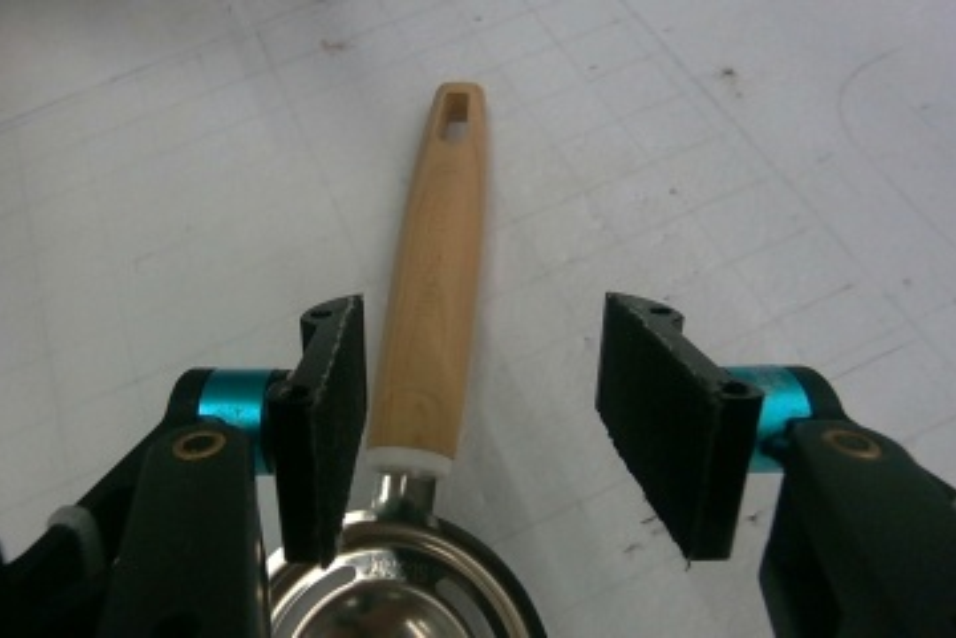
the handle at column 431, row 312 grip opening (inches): 0.9
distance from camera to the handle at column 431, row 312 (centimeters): 14.8
